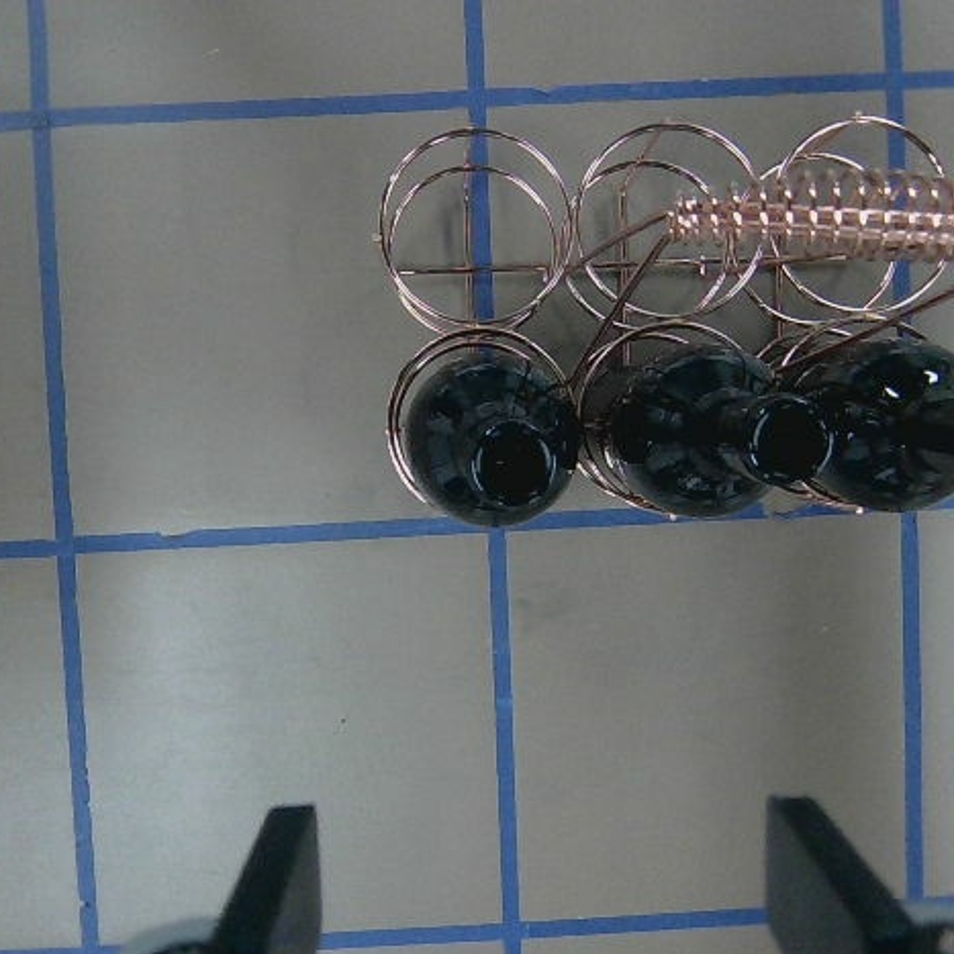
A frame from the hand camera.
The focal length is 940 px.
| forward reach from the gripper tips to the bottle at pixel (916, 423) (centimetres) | 20.0 |
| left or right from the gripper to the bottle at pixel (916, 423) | right |
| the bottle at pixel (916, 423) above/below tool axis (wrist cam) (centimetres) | up by 6.5 |
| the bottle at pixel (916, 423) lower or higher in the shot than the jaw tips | higher |
